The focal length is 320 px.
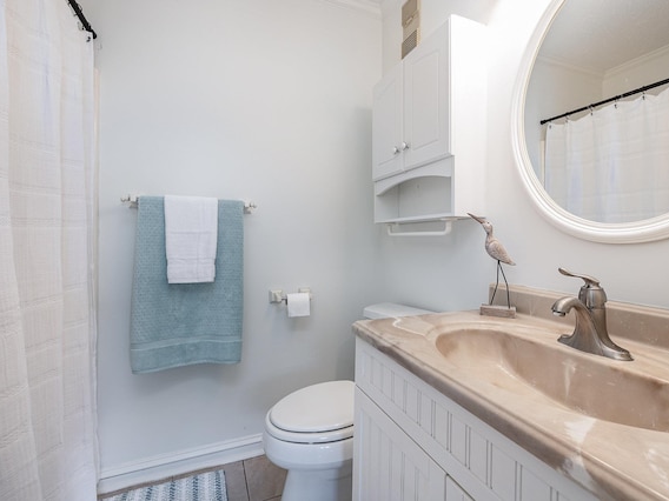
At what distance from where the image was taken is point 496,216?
45.4 inches

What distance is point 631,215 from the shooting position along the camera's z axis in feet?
2.49

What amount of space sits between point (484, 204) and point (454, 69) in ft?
1.64

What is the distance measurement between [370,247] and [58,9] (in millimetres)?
1592

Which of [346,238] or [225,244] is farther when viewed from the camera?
[346,238]

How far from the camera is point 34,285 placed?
0.92 m

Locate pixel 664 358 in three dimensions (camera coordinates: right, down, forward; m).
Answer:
(0.69, 0.22, 0.63)

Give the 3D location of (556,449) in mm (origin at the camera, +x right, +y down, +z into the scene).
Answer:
(267, 239, 372)

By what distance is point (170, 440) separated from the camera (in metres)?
1.56

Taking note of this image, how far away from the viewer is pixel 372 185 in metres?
1.91

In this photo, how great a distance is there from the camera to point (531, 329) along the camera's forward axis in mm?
855

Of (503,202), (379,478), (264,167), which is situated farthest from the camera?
(264,167)

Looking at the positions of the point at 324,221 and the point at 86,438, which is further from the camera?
the point at 324,221

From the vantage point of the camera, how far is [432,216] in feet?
4.13

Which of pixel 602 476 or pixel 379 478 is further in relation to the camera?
pixel 379 478

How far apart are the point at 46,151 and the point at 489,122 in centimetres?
145

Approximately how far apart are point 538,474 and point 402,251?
1.35m

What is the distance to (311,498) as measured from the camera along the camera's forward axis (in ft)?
3.84

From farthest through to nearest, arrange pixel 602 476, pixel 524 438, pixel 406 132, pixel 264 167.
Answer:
1. pixel 264 167
2. pixel 406 132
3. pixel 524 438
4. pixel 602 476

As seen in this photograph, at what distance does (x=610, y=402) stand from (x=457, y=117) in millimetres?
959

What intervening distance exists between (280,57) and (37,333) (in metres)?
1.58

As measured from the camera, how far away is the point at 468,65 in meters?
1.16

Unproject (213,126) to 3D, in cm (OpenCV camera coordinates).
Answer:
(-59, -61, 160)
